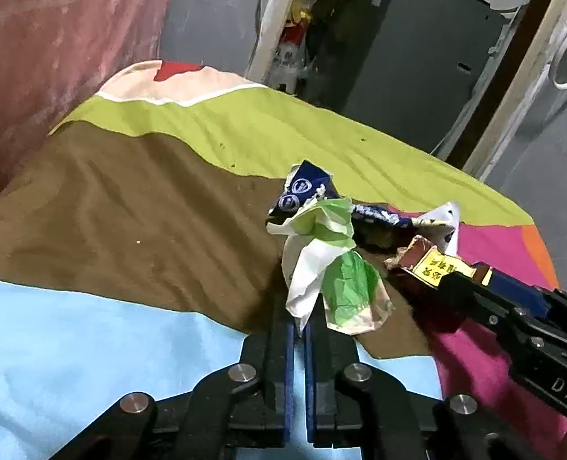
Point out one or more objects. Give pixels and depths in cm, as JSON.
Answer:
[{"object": "dark cabinet", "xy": [411, 46], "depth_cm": 99.4}]

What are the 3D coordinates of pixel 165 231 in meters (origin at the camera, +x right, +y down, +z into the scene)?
(-0.063, 0.001, 0.177)

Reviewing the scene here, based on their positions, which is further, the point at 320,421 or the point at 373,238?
the point at 373,238

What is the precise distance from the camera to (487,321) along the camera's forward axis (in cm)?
14.0

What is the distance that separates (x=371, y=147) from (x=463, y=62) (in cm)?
104.0

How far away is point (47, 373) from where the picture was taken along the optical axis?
102 mm

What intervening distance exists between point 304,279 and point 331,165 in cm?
20.8

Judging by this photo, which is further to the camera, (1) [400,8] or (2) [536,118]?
(1) [400,8]

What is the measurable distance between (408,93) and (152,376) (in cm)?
124.4

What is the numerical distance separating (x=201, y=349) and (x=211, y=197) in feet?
0.331

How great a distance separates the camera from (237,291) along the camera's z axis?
164 mm

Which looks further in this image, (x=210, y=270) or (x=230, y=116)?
(x=230, y=116)

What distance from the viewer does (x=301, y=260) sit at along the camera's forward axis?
0.108 meters

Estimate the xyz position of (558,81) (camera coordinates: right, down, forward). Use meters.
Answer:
(0.784, -0.416, 0.677)

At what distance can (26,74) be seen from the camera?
193mm

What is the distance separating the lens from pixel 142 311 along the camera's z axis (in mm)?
136

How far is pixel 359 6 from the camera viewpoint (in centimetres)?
107.6

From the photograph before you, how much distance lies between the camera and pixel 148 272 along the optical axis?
0.152 meters
